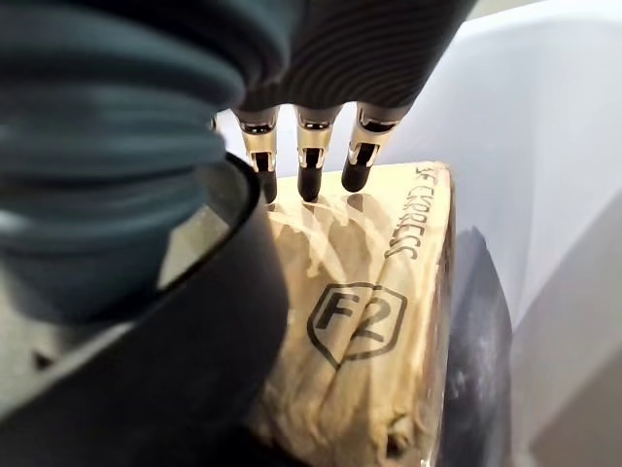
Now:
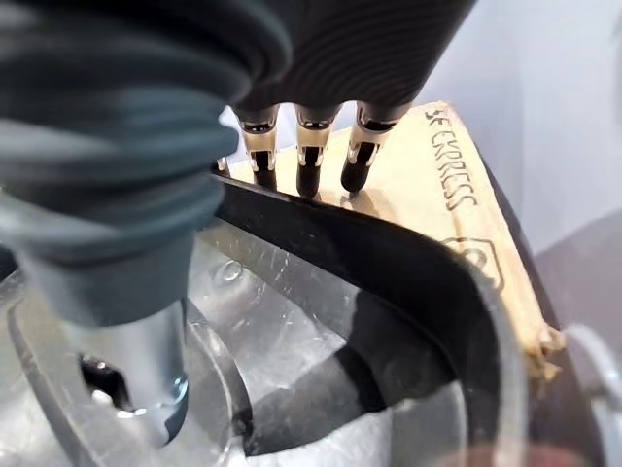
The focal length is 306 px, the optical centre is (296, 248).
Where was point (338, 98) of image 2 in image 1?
on the gripper
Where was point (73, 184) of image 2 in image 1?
on the gripper
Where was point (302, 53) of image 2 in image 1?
on the gripper
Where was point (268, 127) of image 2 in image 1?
on the gripper
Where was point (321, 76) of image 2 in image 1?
on the gripper
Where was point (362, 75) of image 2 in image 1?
on the gripper
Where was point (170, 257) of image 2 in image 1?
on the gripper
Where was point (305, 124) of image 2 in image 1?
on the gripper
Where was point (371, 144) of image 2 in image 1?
on the gripper
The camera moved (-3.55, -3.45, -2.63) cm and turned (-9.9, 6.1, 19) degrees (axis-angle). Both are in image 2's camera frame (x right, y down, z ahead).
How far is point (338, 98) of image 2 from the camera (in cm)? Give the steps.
Match in image 1: it moves with the camera, so can't triangulate
Estimated depth ≈ 9.0 cm
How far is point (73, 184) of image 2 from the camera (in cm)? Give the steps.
Match in image 1: it moves with the camera, so can't triangulate
Estimated depth ≈ 4.9 cm
